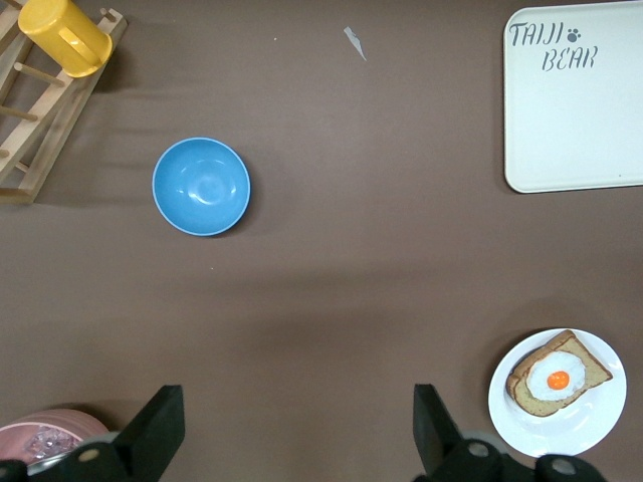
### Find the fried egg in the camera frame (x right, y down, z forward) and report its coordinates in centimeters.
[36.0, 20.3, 59.8]

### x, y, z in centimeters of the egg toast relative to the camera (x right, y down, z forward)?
[36.8, 14.7, 58.8]

